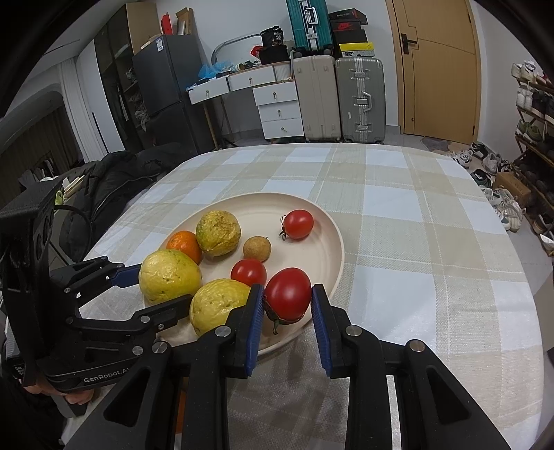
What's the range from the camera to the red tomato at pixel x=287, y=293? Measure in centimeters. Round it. That's 11 centimeters.
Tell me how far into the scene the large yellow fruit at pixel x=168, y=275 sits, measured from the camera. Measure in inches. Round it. Depth: 6 inches.
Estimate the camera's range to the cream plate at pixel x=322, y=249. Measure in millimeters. It's about 203 millimeters away.
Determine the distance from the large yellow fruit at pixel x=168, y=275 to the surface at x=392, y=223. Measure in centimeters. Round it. roughly 23 centimeters
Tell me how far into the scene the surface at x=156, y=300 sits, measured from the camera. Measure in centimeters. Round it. Close to 15 centimeters.
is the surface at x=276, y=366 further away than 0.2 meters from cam no
